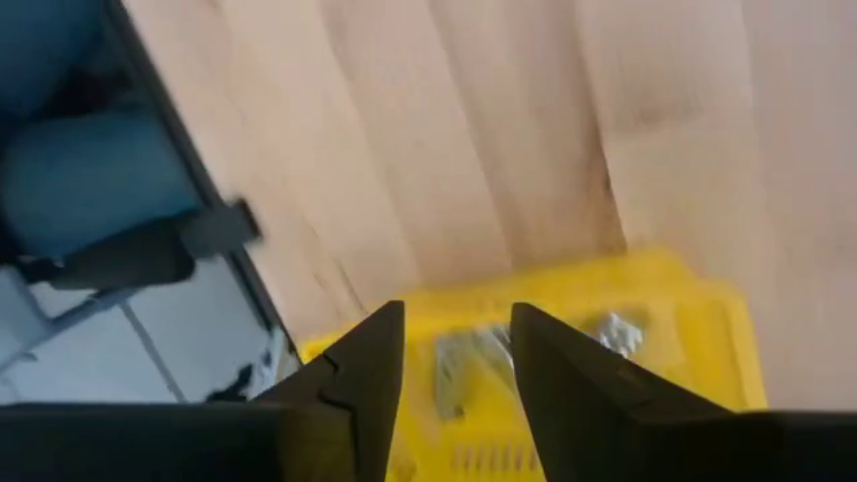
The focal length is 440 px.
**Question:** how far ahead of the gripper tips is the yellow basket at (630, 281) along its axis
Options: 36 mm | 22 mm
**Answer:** 36 mm

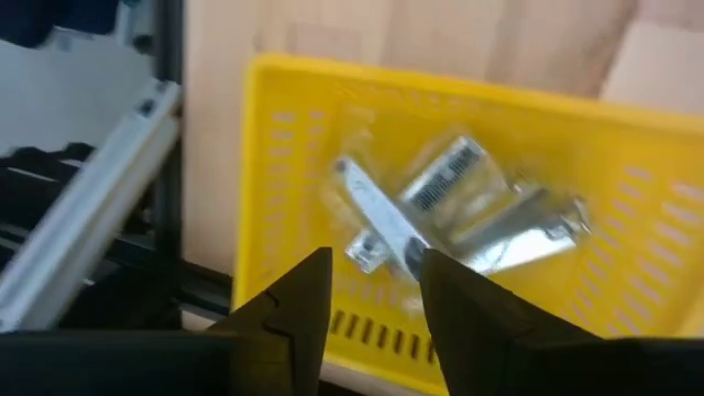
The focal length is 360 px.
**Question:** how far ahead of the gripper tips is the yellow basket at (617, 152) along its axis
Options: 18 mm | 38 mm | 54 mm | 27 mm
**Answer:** 38 mm

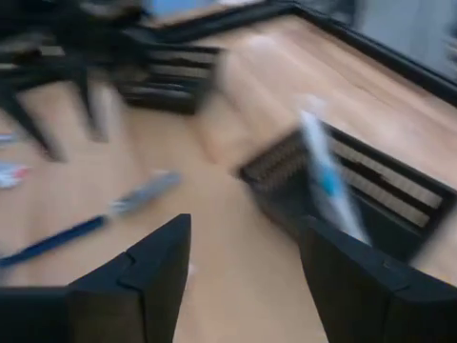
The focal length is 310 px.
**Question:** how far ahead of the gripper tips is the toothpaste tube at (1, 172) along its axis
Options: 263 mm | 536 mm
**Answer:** 263 mm

